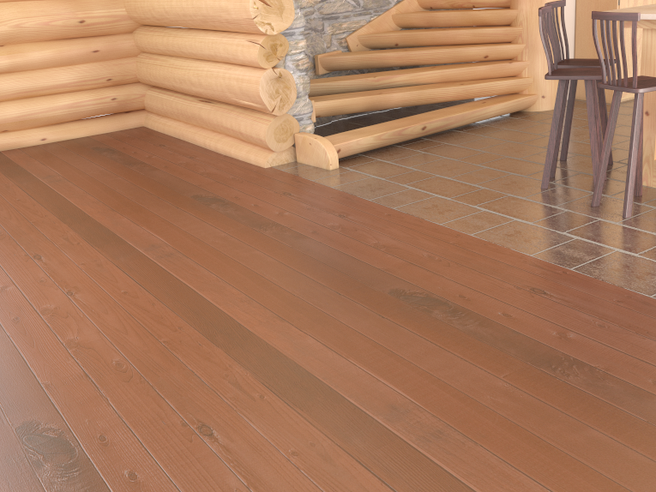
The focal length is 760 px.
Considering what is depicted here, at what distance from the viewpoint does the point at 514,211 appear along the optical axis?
17.3 feet

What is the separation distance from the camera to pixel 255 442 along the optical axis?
2958 mm

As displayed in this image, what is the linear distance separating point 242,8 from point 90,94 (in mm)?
3200

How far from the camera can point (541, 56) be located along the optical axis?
8.31 metres

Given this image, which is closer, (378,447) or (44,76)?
(378,447)

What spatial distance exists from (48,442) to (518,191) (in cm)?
384

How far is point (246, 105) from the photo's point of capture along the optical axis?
7.09 m

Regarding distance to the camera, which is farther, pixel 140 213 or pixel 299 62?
pixel 299 62

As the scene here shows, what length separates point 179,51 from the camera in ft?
26.4

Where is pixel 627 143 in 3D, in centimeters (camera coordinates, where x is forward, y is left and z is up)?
(680, -273, 94)

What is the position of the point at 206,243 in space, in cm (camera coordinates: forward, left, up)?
(517, 82, 1)

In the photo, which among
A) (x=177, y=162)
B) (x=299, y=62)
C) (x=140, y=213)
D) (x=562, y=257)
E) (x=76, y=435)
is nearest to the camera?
(x=76, y=435)

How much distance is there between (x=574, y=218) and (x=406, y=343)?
6.69ft

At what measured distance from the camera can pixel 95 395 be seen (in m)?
3.41

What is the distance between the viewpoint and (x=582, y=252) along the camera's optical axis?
176 inches

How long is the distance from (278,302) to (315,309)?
0.80 ft

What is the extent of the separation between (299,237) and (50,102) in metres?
4.94

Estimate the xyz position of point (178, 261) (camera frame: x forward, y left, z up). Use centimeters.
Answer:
(489, 94, -10)

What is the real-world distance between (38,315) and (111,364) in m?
0.85

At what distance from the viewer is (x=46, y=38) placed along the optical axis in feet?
28.2

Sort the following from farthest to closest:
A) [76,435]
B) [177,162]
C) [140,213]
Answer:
[177,162] → [140,213] → [76,435]

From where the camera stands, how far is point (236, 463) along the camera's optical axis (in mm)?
2846

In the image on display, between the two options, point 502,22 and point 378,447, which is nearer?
point 378,447
